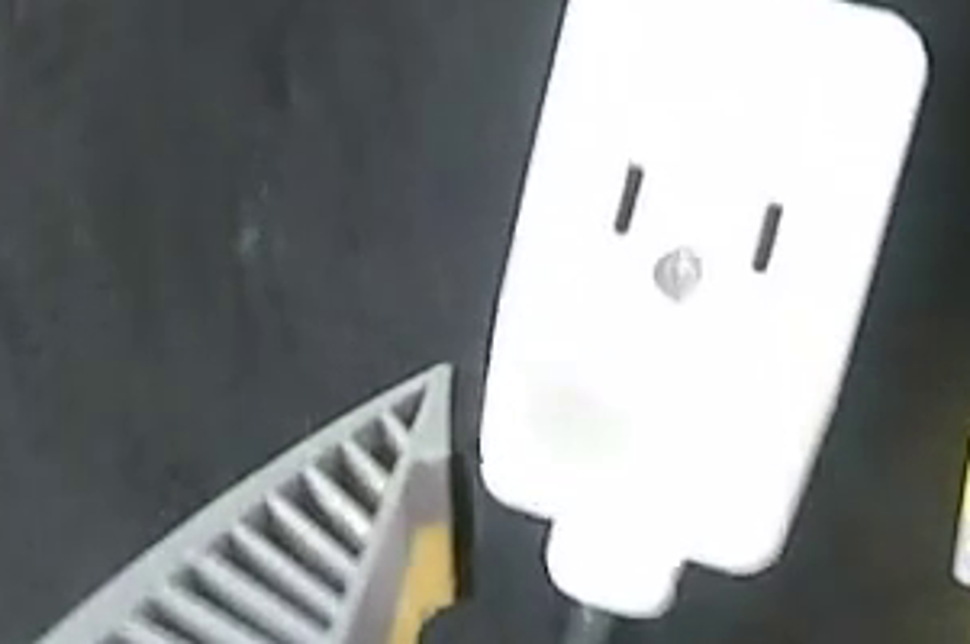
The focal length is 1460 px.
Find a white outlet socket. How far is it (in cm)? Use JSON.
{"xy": [704, 259], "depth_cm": 12.5}
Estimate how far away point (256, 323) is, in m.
0.154
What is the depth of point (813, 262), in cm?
12.4
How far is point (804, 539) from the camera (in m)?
0.145
